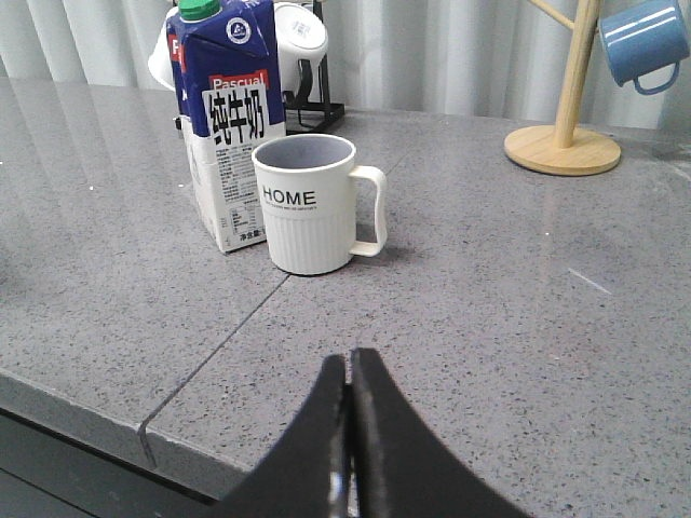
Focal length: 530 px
Find the distance between the milk located at (229, 120) and the camera. I need it in inches. No need to be exact. Spell it out.
=> Seventeen inches.
Please identify which of pixel (98, 378) and the cup located at (310, 203) is nearest the camera.
=> Pixel (98, 378).
Compute the depth of pixel (211, 189) in camera coordinates. I need it in inches. No need to be exact. Spell it out.
=> Seventeen inches.
Please report the distance between the lens and pixel (627, 283). I need it in inches. No need to be exact. Spell it out.
=> Sixteen inches.
What's the range from the camera to pixel (402, 137)? I need it in inches. No need to be exact. Spell it out.
=> Twenty-eight inches.
